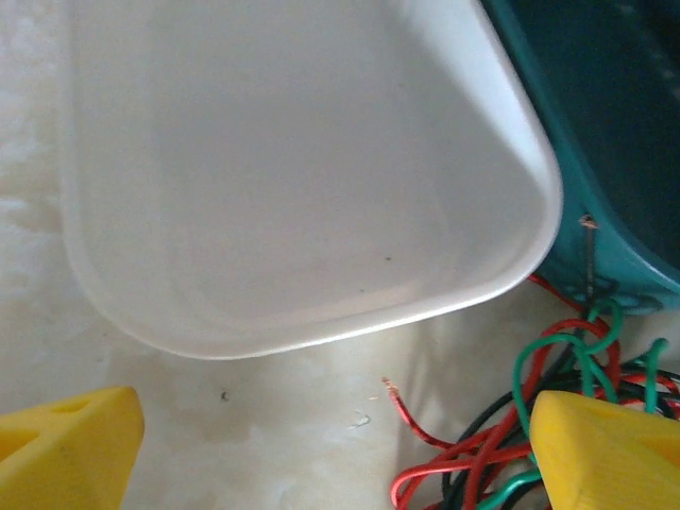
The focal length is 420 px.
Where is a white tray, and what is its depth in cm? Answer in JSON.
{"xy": [299, 159], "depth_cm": 21.3}
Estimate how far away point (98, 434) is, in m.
0.078
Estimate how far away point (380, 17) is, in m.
0.250
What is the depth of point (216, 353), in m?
0.117
